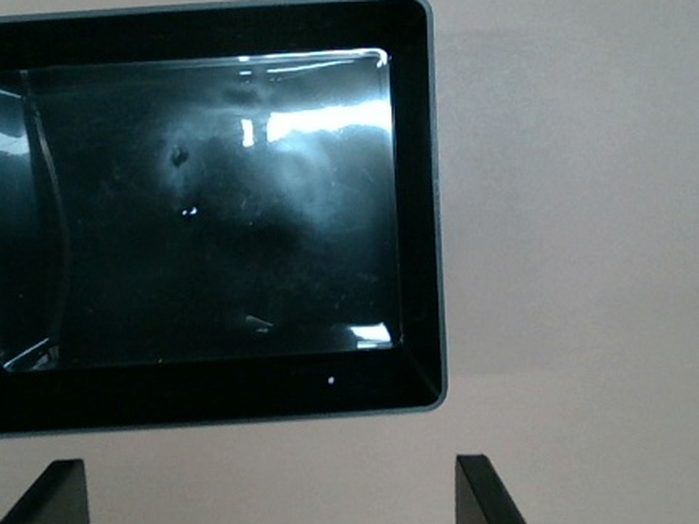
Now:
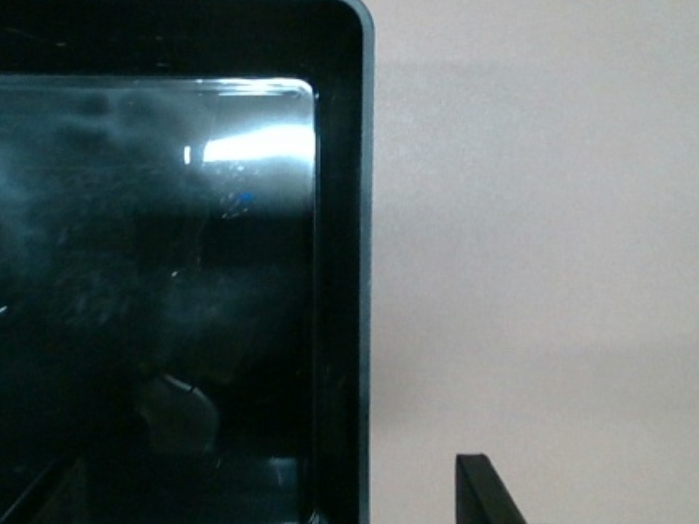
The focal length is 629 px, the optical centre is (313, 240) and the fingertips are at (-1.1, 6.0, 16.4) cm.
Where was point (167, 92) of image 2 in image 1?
[292, 62]
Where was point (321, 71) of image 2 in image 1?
[394, 43]
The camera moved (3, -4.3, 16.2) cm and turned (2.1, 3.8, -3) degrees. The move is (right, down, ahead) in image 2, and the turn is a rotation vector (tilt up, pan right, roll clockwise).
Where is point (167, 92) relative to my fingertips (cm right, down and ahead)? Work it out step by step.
Match in image 1: (292, 62)
Lens distortion: small
Without the rotation = (292, 62) rotated by (-2.1, -3.8, 3) degrees = (259, 84)
Shift in x = 259 - 167 = 92 px
Pixels from centre = 259 - 313 = -54 px
Depth = (focal length · move right - pixels from centre · move ahead) / shift = (629 · 3 - (-54) · 16.2) / 92 = (1887 - (-874.8)) / 92 = 2761.8 / 92 = 30.0 cm
Right of the camera = (x - centre x) · depth / focal length = (167 - 313) · 30.0 / 629 = -7.0 cm
Down from the camera = (y - centre y) · depth / focal length = (92 - 240) · 30.0 / 629 = -7.1 cm
Offset = (right, down, depth) - fingertips = (-7.0, -7.1, 30.0) - (-1.1, 6.0, 16.4) = (-5.9, -13.1, 13.6) cm
Between the fingers? no
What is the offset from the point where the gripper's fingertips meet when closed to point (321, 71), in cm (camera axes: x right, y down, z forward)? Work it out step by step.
Match in image 1: (394, 43)
Lens distortion: small
Without the rotation = (394, 43) rotated by (-2.1, -3.8, 3) degrees = (361, 73)
Shift in x = 361 - 321 = 40 px
Pixels from centre = 361 - 313 = 48 px
Depth = (focal length · move right - pixels from centre · move ahead) / shift = (629 · 3 - 48 · 16.2) / 40 = (1887 - 777.6) / 40 = 1109.4 / 40 = 27.7 cm
Right of the camera = (x - centre x) · depth / focal length = (321 - 313) · 27.7 / 629 = 0.4 cm
Down from the camera = (y - centre y) · depth / focal length = (71 - 240) · 27.7 / 629 = -7.4 cm
Offset = (right, down, depth) - fingertips = (0.4, -7.4, 27.7) - (-1.1, 6.0, 16.4) = (1.5, -13.4, 11.3) cm
Between the fingers? no
